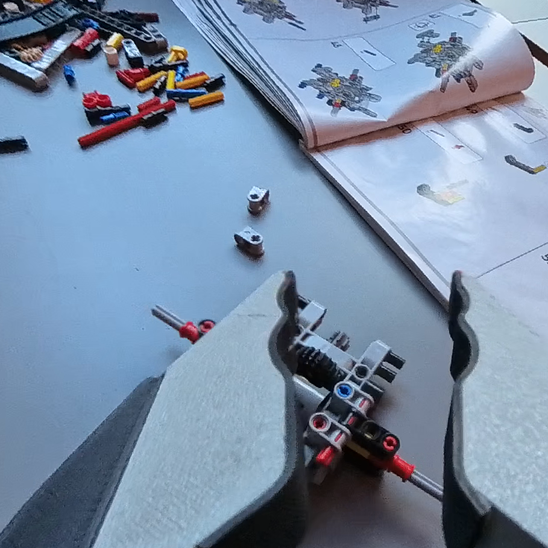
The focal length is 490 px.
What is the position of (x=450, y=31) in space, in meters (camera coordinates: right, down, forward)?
(0.137, -0.179, 0.363)

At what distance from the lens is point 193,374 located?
0.321 ft

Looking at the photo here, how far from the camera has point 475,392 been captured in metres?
0.082

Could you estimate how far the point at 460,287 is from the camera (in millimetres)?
118

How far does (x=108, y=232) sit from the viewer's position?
26.2cm

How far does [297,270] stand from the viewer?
0.245 meters

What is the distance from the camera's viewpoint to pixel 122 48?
1.236 ft

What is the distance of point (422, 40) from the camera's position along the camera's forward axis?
1.200 ft

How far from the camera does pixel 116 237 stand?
0.851 feet

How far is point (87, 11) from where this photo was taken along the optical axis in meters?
0.393

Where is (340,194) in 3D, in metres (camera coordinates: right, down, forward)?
(0.042, -0.044, 0.283)
